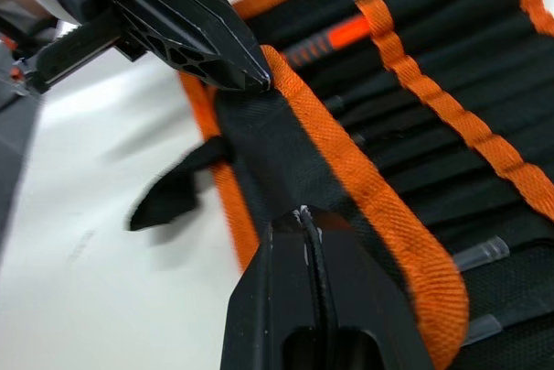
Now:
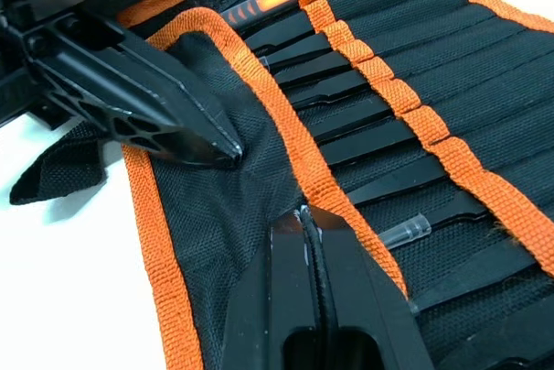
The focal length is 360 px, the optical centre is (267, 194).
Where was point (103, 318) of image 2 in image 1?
[212, 318]
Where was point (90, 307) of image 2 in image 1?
[201, 308]
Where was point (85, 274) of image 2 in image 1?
[197, 280]
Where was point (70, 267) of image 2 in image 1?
[185, 273]
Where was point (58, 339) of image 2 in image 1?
[177, 331]
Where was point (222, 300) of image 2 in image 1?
hidden
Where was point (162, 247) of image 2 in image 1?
hidden
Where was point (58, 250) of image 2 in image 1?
[174, 258]
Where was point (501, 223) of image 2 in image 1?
out of view
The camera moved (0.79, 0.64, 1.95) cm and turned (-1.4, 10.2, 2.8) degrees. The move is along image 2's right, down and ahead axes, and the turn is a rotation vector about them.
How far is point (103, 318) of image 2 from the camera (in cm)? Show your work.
Match in image 1: (212, 318)
Lens distortion: small
Corrected for the turn = (212, 318) rotated by (1.4, -10.2, -2.8) degrees = (151, 318)
Parallax in x = 151 - 103 = 48 px
Pixels from centre = 151 - 267 = -116 px
Depth = (focal length × move right - pixels from centre × move ahead) / parallax = (360 × 0.79 - (-116) × 1.95) / 48 = (284.4 - (-226.2)) / 48 = 510.6 / 48 = 10.6 cm
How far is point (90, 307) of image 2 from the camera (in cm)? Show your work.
Match in image 1: (201, 308)
Lens distortion: small
Corrected for the turn = (201, 308) rotated by (1.4, -10.2, -2.8) degrees = (138, 309)
Parallax in x = 138 - 90 = 48 px
Pixels from centre = 138 - 267 = -129 px
Depth = (focal length × move right - pixels from centre × move ahead) / parallax = (360 × 0.79 - (-129) × 1.95) / 48 = (284.4 - (-251.55)) / 48 = 535.95 / 48 = 11.2 cm
